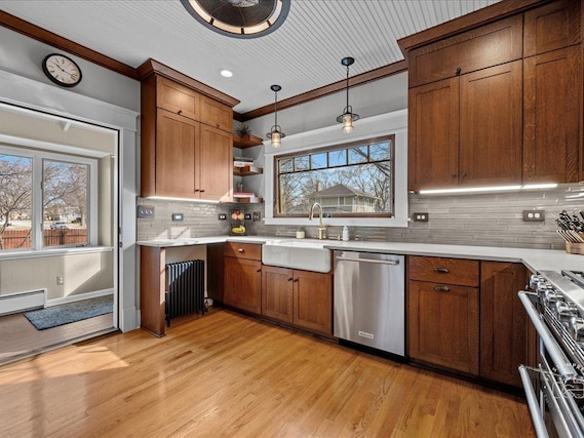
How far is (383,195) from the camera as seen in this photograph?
3.01 meters

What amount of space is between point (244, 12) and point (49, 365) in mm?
3000

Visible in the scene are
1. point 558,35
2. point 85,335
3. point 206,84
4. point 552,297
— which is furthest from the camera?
point 206,84

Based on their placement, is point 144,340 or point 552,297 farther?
point 144,340

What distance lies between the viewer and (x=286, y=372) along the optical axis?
2109mm

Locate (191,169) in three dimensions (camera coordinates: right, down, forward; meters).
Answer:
(-1.17, -0.58, 3.30)

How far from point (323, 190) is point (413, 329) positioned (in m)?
1.91

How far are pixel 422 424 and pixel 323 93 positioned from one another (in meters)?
3.24

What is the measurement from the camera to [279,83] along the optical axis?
323 cm

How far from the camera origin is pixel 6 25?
7.27 ft

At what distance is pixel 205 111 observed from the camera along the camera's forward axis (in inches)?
135

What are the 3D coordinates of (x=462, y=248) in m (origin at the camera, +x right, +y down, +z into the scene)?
(1.35, 0.23, 2.17)

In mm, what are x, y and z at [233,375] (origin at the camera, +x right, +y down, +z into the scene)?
(-428, 1161, 2077)

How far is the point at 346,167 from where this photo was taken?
3318 mm

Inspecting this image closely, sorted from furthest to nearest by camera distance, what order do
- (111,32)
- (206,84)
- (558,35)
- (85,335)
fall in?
(206,84) → (85,335) → (111,32) → (558,35)

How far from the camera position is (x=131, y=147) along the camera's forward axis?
300 cm

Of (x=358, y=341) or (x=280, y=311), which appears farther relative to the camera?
(x=280, y=311)

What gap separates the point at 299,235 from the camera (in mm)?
3417

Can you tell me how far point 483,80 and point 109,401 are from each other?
3426 millimetres

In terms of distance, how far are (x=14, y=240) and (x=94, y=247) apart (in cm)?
88

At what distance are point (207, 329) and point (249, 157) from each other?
8.09 feet

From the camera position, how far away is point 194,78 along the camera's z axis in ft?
10.4
